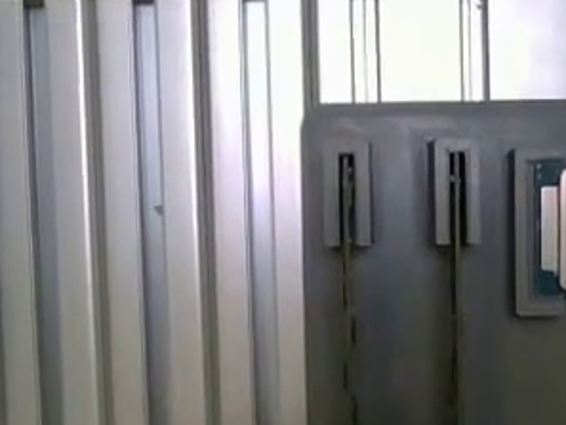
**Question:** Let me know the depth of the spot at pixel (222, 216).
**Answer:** About 0.284 metres.

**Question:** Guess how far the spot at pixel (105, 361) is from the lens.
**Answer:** About 0.289 metres.

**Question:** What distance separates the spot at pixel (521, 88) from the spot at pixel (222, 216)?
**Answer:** About 0.120 metres.

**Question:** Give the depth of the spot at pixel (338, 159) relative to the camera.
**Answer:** About 0.246 metres.

